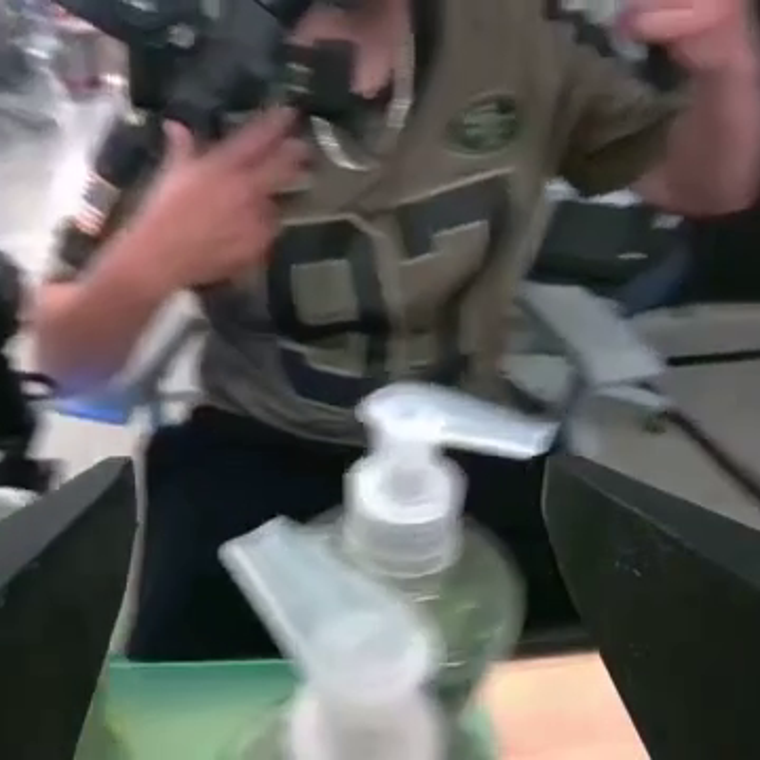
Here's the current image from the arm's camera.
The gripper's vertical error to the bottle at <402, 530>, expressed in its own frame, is 36 millimeters down.
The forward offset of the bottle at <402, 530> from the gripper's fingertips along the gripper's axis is 44 millimeters.
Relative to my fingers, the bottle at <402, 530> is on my right.
